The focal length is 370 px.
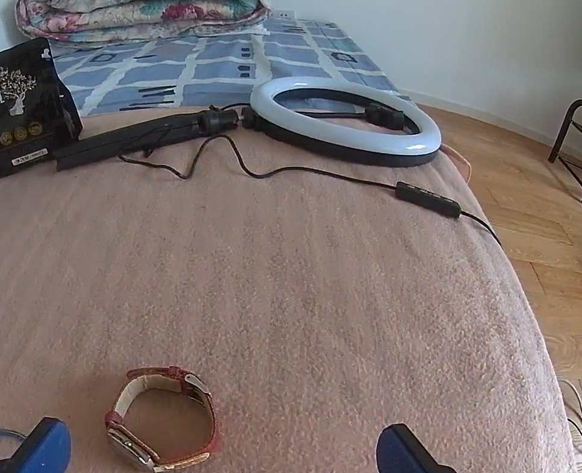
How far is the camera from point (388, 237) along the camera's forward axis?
1.022 ft

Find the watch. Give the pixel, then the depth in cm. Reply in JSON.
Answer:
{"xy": [166, 422], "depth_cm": 17.3}

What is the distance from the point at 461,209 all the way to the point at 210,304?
264 mm

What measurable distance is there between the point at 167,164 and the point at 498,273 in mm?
339

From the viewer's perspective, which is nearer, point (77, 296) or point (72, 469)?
point (72, 469)

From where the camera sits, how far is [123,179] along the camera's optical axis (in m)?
0.34

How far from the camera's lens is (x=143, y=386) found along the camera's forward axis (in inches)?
7.14

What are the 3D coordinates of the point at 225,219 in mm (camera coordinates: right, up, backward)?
(-54, 14, -305)

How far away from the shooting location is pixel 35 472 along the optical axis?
0.06 meters

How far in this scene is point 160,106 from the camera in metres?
0.51

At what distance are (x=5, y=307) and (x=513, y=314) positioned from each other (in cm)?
40.7

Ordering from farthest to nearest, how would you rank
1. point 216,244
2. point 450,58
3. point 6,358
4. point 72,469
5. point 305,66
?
point 450,58, point 305,66, point 216,244, point 6,358, point 72,469

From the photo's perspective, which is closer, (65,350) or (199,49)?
(65,350)

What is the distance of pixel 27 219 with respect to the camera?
290 millimetres

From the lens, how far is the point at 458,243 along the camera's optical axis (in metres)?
0.32

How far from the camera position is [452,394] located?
8.16 inches

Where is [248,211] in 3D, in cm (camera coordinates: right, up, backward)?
(-3.6, 2.2, -31.6)

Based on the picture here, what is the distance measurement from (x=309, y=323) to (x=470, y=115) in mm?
1756
